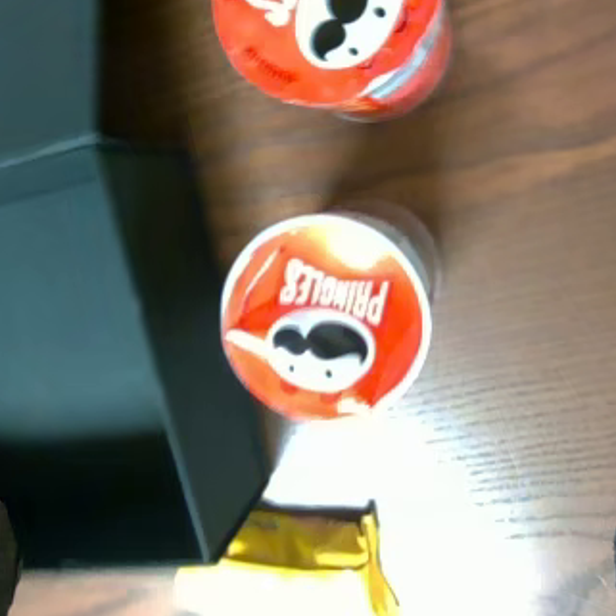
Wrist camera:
Give me the depth of the container at (331,281).
Answer: approximately 0.205 metres
What's the container at (331,281)'s width?
Answer: approximately 0.070 metres
